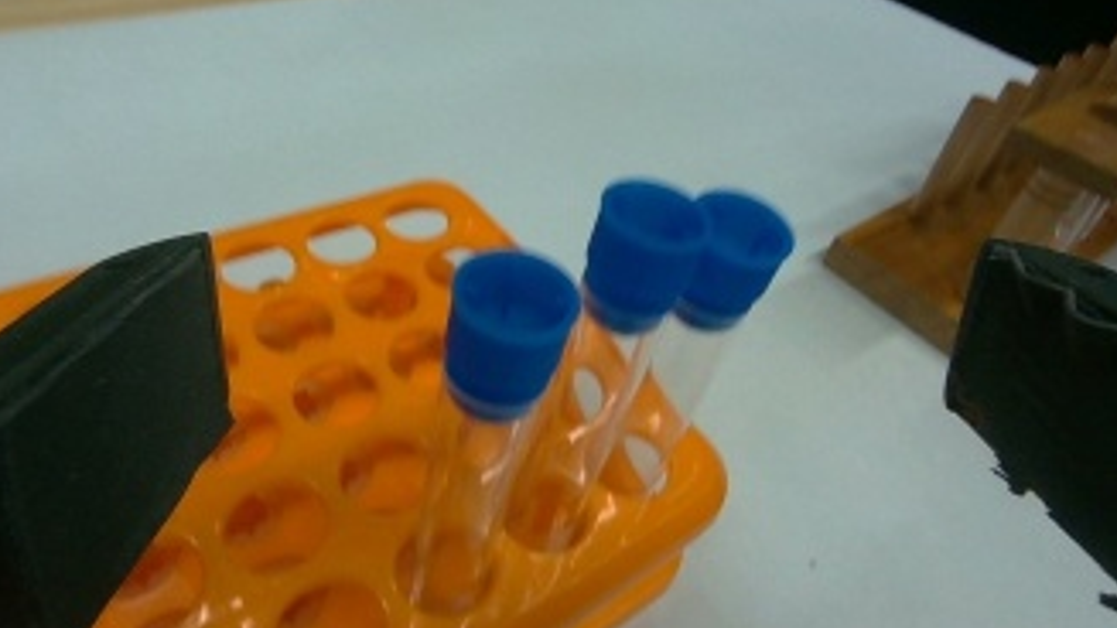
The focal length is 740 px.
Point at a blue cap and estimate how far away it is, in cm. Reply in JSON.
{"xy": [514, 295], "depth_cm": 9.6}
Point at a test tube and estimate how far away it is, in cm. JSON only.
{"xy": [650, 233], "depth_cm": 10.6}
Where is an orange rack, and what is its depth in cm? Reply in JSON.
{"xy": [268, 568], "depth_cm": 13.1}
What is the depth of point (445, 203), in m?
0.215
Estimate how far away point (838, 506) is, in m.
0.213
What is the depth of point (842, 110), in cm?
41.4
